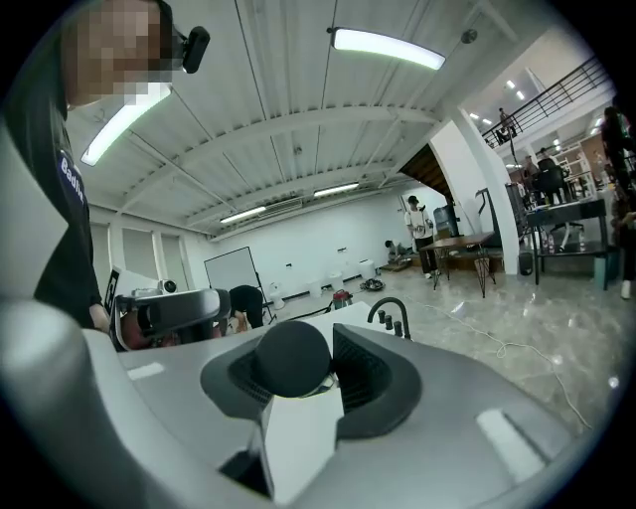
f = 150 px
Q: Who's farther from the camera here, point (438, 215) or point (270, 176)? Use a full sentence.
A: Between point (438, 215) and point (270, 176), the object deeper in the scene is point (438, 215).
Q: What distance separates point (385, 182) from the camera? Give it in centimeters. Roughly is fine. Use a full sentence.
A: Point (385, 182) lies at roughly 442 centimeters from the camera.
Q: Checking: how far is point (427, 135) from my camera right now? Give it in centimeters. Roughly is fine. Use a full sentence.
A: The range from the camera to point (427, 135) is 210 centimeters.
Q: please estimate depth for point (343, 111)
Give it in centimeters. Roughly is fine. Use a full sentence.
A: The distance from the camera to point (343, 111) is 160 centimeters.
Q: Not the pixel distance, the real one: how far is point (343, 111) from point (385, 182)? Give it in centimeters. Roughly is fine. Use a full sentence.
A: From point (343, 111) to point (385, 182) it is 342 centimeters.
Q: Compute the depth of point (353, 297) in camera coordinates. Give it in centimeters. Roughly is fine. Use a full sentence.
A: Point (353, 297) has a depth from the camera of 330 centimeters.
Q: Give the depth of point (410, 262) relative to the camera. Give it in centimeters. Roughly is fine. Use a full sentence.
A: By my estimate, point (410, 262) is 405 centimeters from the camera.
